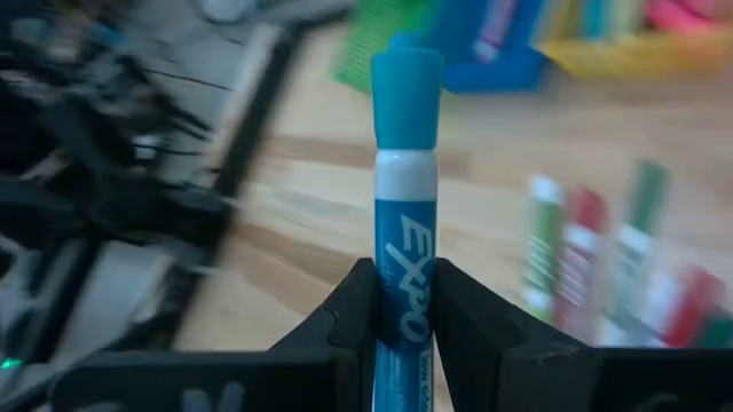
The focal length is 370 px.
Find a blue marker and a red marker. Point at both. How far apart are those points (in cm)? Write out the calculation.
Blue marker: pixel (408, 66), depth ~ 8.7 cm
Red marker: pixel (586, 216), depth ~ 25.2 cm
Offset across the image ~ 14.5 cm
Depth offset = 25.2 - 8.7 = 16.5 cm
Straight-line distance = sqrt(offset across the image**2 + depth offset**2) = sqrt(14.5**2 + 16.5**2) = 22.0 cm
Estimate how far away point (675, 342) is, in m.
0.204
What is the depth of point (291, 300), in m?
0.420
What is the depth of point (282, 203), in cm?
49.5
